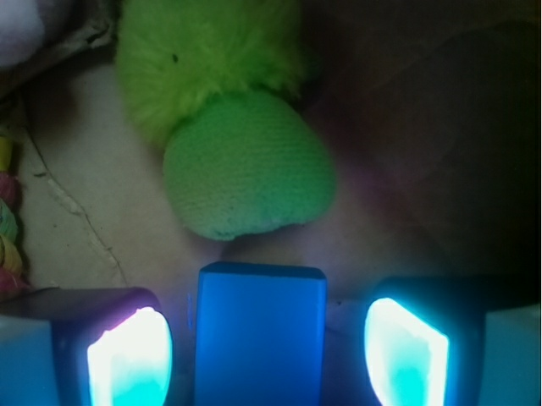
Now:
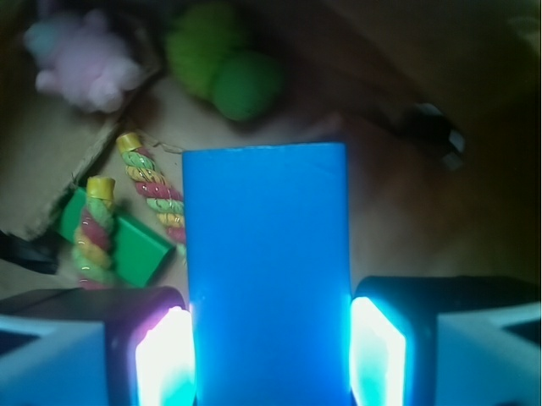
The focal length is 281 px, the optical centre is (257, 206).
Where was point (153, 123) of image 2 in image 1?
[54, 135]
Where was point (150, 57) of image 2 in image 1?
[92, 17]
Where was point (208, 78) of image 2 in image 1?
[161, 106]
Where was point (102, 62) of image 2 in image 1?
out of view
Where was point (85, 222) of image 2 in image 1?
out of view
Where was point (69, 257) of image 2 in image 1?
out of view
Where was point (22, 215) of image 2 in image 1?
out of view
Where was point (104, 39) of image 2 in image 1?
out of view
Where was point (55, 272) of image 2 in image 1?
out of view
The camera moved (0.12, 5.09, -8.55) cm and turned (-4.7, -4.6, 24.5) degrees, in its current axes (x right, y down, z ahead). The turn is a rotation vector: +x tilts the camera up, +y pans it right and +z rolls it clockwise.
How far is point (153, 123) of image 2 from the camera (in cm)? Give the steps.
Match in image 1: (54, 135)
Lens distortion: too large to triangulate
Estimated depth ≈ 17.8 cm
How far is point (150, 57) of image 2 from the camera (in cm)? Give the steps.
Match in image 1: (92, 17)
Lens distortion: too large to triangulate
Estimated depth ≈ 16.3 cm
